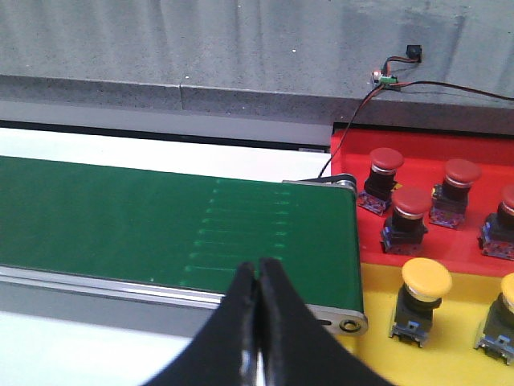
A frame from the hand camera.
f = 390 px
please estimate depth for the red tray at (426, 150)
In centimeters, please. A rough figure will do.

about 57 cm

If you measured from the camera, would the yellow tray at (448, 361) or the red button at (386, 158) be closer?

the yellow tray

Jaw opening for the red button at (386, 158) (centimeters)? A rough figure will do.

about 3 cm

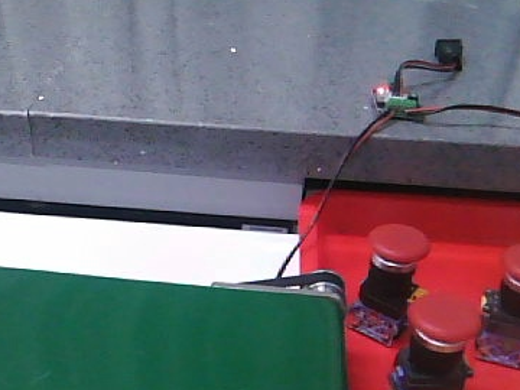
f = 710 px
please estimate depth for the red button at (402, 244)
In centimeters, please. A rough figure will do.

about 44 cm

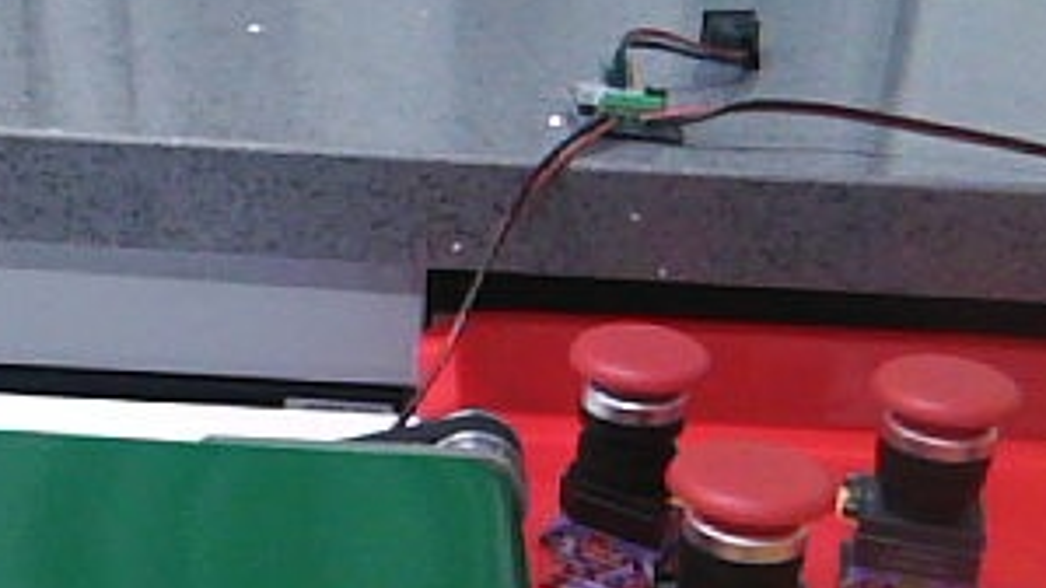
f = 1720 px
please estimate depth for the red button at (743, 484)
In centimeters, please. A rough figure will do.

about 39 cm

